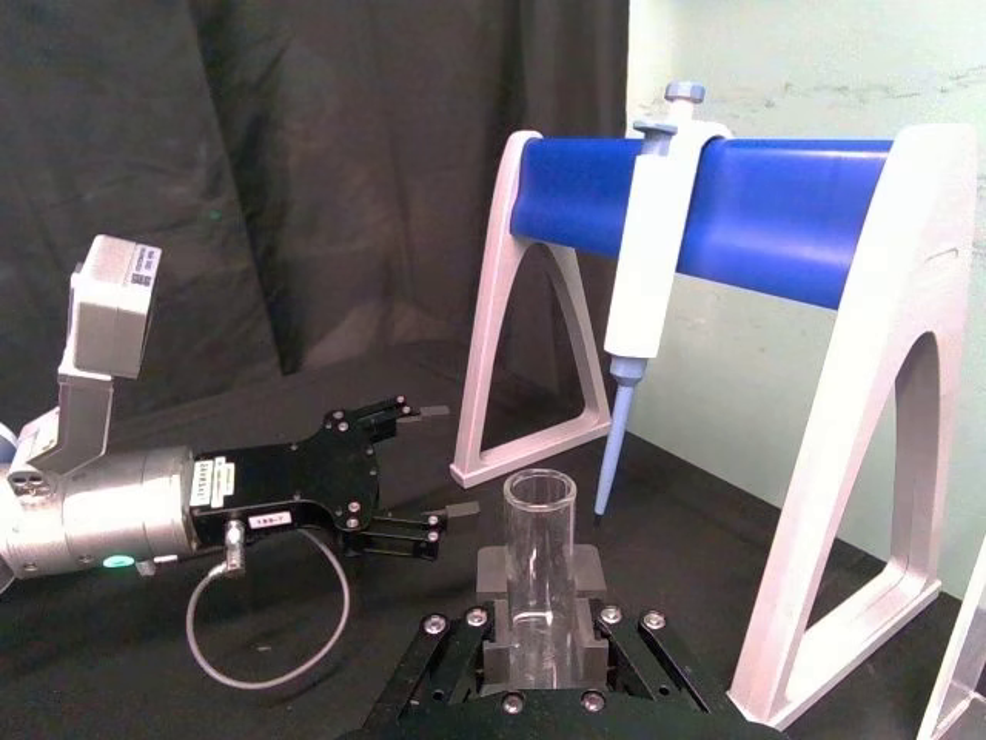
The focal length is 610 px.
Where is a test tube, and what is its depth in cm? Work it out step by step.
Location: (543, 669)
Edge pixels: (508, 579), (574, 578)
Span in pixels = √((574 - 508)² + (579 - 578)²) = 66 px
Actual span ≈ 1.6 cm
Depth = focal length · actual span / span in pixels = 610 · 1.6 / 66 = 14.8 cm
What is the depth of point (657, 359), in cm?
91.6
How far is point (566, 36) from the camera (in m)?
0.722
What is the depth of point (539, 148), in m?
0.419
